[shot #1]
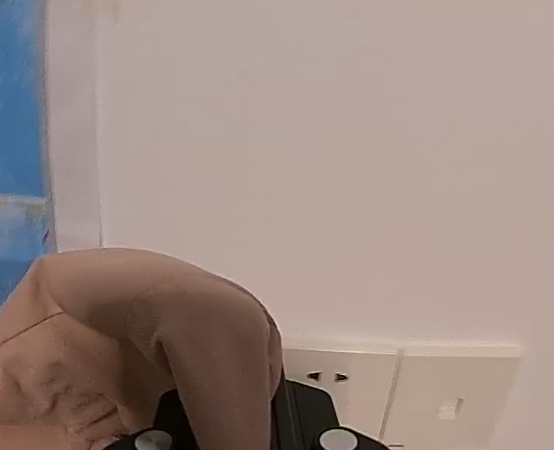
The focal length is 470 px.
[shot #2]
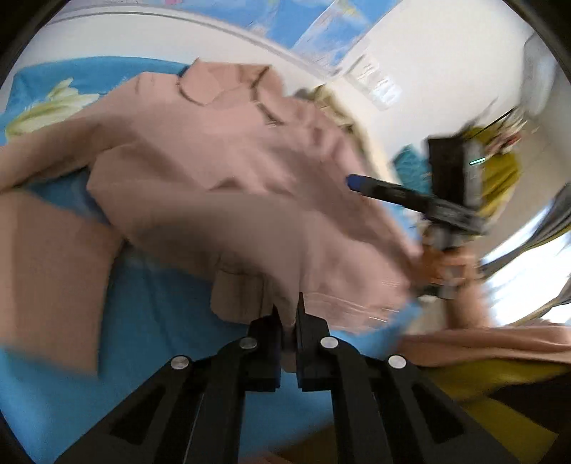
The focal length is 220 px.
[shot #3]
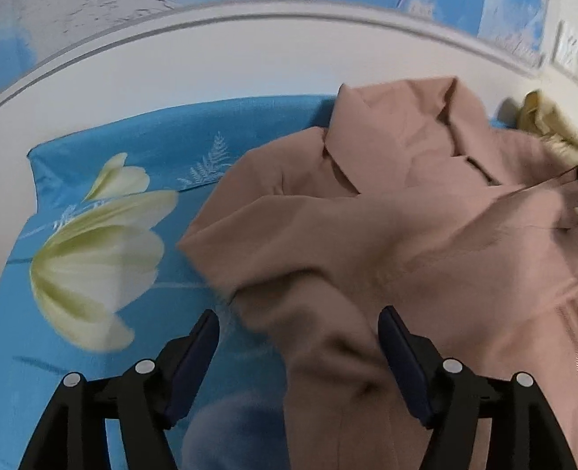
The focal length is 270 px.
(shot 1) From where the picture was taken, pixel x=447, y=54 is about 23.4 cm away.
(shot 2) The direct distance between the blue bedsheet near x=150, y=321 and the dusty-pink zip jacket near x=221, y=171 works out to 16.9 cm.
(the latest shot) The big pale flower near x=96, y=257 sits 18.7 cm from the camera.
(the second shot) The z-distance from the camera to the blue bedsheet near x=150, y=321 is 12.7 cm.
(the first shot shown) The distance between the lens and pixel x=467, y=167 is 25.1 cm.
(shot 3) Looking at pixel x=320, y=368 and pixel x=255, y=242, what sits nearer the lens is pixel x=320, y=368.
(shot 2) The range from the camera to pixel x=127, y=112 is 15.1 cm.
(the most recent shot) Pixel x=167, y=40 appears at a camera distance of 20.3 cm.
